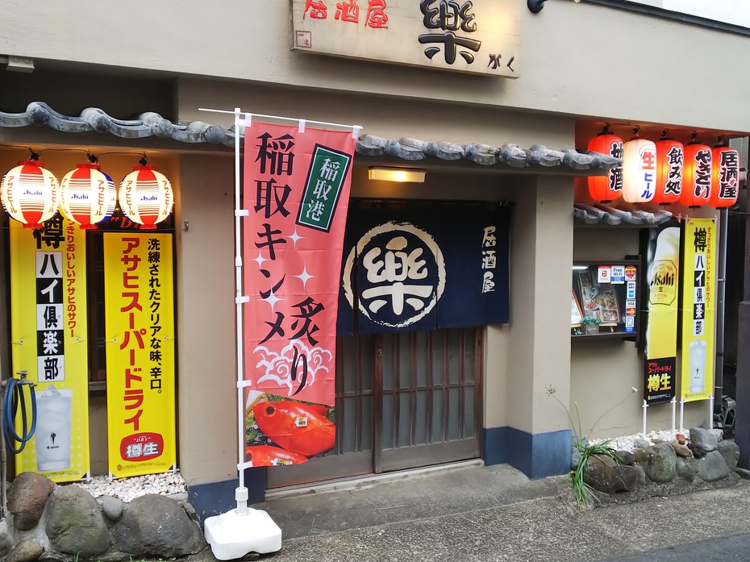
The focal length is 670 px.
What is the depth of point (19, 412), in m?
3.150
